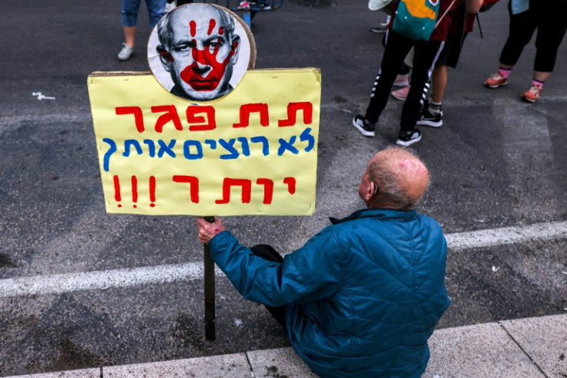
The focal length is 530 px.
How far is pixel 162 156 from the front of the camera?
2111mm

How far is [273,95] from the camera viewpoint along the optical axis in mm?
2018

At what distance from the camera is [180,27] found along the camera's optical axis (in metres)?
1.90

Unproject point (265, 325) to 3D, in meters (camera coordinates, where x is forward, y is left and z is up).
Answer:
(2.79, 0.10, -0.72)

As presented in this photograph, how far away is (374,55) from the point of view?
6887 millimetres

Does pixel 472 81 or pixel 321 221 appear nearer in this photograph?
pixel 321 221

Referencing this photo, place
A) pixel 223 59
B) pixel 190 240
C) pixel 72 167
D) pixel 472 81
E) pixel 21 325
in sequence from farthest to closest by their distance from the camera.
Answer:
pixel 472 81, pixel 72 167, pixel 190 240, pixel 21 325, pixel 223 59

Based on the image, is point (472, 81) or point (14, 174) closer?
point (14, 174)

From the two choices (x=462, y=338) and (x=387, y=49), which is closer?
(x=462, y=338)

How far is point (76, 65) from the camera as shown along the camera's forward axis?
230 inches

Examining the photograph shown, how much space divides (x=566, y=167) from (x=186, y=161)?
376 centimetres

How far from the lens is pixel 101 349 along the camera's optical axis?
8.46 ft

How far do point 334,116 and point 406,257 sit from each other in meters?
3.26

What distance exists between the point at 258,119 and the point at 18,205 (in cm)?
227

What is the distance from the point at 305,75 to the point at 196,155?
0.53m

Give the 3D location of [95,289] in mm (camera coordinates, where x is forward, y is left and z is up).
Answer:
(2922, 1036, -555)

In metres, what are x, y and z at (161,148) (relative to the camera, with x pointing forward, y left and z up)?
(2.10, 0.48, 0.16)

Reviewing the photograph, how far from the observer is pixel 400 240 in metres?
1.99

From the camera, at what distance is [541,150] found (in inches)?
189

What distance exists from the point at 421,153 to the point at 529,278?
162 cm

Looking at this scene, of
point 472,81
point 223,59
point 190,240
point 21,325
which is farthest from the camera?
point 472,81

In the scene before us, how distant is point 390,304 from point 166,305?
1348 millimetres

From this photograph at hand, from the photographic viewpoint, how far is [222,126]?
206cm
